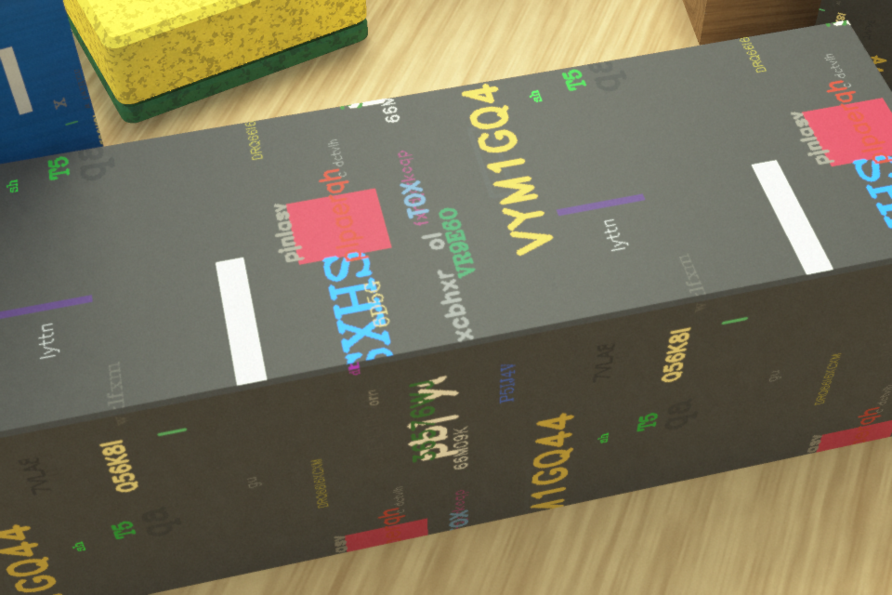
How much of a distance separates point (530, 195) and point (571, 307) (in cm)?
2.8

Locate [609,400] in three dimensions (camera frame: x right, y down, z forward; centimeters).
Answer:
(3.2, 2.0, 28.2)

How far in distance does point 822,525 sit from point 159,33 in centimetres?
20.2

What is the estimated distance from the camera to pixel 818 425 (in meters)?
0.309

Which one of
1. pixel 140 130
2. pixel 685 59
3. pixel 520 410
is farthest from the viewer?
pixel 140 130

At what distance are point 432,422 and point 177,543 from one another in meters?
0.058

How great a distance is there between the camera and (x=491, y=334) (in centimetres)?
25.7

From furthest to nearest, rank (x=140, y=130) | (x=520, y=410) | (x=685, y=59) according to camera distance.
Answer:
(x=140, y=130) > (x=685, y=59) > (x=520, y=410)

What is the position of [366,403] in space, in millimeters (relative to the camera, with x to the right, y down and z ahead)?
(-15, 19, 263)

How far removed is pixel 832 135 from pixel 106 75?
0.194 meters

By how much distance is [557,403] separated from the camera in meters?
0.278

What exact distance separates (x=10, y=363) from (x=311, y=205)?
63mm

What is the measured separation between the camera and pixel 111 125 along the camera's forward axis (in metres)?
0.386

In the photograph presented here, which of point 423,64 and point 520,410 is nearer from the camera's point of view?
point 520,410

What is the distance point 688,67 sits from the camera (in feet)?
0.985

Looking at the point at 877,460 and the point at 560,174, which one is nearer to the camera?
the point at 560,174

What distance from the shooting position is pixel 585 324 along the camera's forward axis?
260mm

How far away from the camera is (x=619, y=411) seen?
0.938 ft

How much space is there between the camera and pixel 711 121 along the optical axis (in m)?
0.290

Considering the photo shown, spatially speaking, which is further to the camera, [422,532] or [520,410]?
[422,532]

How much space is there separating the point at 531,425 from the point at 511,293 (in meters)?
0.033

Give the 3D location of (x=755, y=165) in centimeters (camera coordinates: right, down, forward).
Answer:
(6.1, -2.6, 28.3)

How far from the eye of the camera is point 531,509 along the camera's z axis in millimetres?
309
